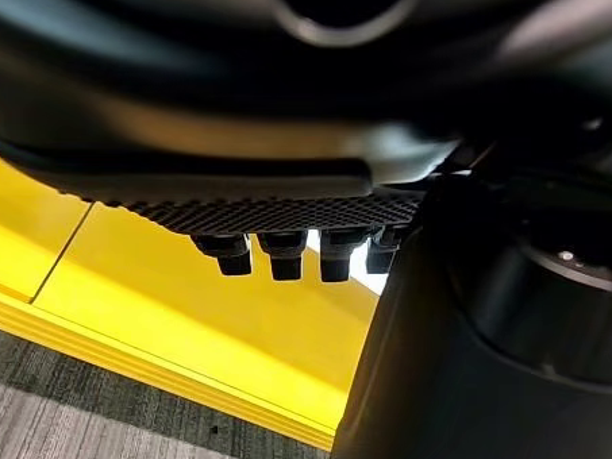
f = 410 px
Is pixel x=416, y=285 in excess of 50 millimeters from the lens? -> yes
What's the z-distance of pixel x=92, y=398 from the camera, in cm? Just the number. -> 57.1
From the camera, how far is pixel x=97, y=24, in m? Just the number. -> 0.049
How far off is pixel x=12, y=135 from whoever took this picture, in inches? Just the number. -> 2.4
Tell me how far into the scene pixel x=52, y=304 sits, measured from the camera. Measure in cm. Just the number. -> 43.2
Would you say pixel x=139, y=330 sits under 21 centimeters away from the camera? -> no
